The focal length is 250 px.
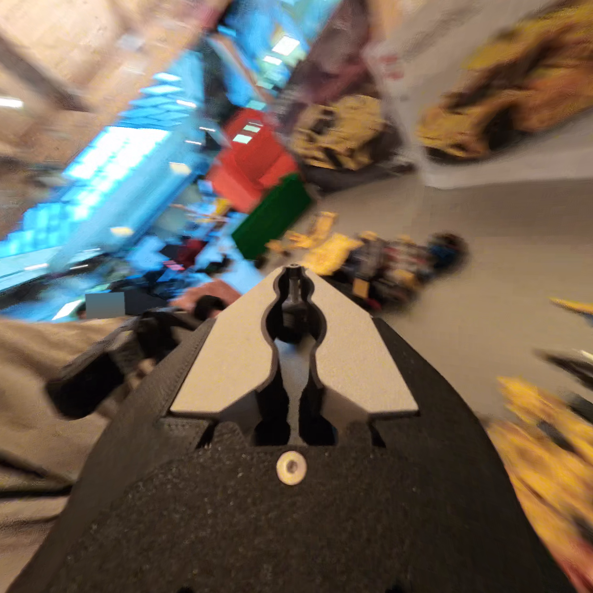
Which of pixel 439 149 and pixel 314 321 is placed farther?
pixel 439 149

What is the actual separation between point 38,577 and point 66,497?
0.356 metres

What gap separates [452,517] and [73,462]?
16.82 inches

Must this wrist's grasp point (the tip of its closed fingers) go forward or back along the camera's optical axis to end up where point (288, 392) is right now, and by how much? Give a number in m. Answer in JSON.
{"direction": "forward", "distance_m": 0.148}

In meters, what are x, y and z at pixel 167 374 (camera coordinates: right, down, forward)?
(-0.038, 0.023, 0.074)

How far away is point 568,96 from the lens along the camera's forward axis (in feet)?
0.631

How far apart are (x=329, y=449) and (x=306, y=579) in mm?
19

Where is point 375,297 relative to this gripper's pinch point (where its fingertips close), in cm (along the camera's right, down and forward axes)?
(9.0, 1.6, 12.9)

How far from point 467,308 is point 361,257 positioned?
120 millimetres

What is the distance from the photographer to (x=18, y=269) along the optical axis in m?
4.691

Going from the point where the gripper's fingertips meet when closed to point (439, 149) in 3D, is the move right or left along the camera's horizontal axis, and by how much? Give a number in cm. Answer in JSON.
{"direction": "right", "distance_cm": 17.7}

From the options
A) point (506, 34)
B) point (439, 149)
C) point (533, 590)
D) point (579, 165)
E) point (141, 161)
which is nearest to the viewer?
point (533, 590)

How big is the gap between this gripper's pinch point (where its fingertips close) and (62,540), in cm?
12.9

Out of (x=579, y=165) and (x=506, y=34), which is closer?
(x=506, y=34)

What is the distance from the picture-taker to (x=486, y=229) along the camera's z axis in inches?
9.94

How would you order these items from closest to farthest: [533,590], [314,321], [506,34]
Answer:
[533,590] < [314,321] < [506,34]

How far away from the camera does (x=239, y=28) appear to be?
4756 millimetres

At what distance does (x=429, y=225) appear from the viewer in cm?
31.7

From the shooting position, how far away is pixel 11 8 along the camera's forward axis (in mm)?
2498

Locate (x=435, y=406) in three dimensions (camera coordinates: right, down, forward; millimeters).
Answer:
(36, 29, 65)

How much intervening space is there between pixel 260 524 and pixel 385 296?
0.250m

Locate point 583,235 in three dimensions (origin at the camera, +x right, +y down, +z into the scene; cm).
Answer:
(21.6, -4.6, 18.7)

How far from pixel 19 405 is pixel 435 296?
0.495 meters

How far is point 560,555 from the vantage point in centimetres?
10.2

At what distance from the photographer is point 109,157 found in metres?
4.679

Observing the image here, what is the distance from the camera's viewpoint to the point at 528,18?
0.585ft
